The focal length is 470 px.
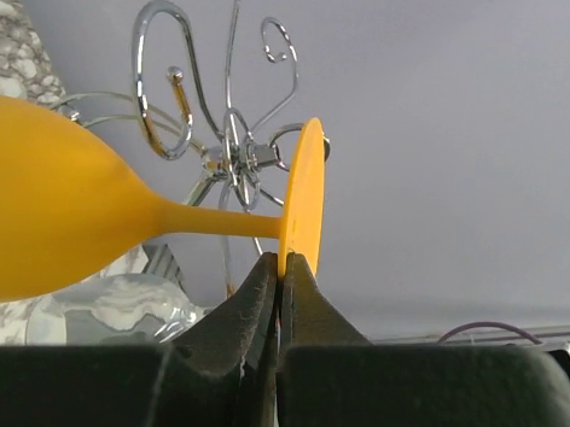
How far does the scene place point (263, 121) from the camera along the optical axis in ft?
2.18

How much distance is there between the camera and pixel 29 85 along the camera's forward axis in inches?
22.36

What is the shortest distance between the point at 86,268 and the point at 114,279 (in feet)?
0.50

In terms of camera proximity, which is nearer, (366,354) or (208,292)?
(366,354)

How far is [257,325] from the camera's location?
0.09 metres

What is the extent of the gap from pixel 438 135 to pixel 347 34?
0.19 meters

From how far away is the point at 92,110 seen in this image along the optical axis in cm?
67.7

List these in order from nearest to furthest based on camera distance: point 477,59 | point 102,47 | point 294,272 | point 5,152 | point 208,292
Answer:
1. point 294,272
2. point 5,152
3. point 477,59
4. point 102,47
5. point 208,292

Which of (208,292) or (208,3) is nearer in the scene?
(208,3)

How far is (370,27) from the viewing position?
57.2 centimetres

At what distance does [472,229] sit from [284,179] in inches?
12.17

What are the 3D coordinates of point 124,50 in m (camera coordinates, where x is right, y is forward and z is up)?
(-0.212, 0.630, 0.217)

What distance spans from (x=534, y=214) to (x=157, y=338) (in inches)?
24.38

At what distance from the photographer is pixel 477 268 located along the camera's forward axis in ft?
2.58

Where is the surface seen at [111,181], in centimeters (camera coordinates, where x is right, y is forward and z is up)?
(-5.8, 16.2, 1.1)

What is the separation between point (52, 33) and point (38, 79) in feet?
0.24

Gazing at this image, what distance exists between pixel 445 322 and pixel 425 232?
227mm

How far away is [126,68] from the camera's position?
64.5 cm

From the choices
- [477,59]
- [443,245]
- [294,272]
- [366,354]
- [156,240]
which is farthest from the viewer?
[156,240]

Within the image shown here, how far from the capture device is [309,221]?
182 millimetres

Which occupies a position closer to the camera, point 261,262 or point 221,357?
point 221,357

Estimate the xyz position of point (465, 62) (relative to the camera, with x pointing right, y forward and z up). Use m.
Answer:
(0.228, 0.580, 0.191)

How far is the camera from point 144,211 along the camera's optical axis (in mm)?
165
